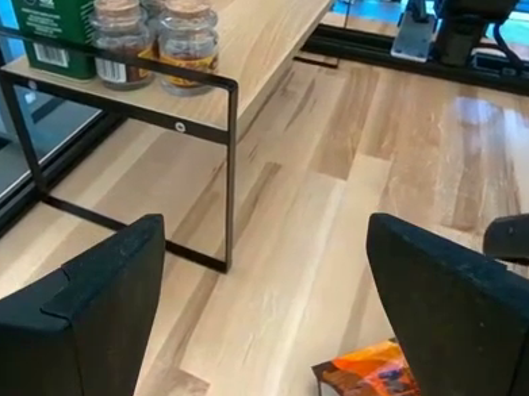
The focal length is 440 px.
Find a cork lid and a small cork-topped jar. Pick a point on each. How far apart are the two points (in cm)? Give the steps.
Cork lid: at (186, 6), depth: about 28.8 cm
Small cork-topped jar: at (123, 33), depth: about 29.1 cm
Offset in the image plane: about 4.5 cm
Depth offset = 29.1 - 28.8 = 0.3 cm
Straight-line distance = sqrt(offset in the image plane^2 + depth offset^2) = sqrt(4.5^2 + 0.3^2) = 4.5 cm
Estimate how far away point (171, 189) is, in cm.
45.2
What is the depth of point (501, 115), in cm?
56.7
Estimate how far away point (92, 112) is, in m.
0.523
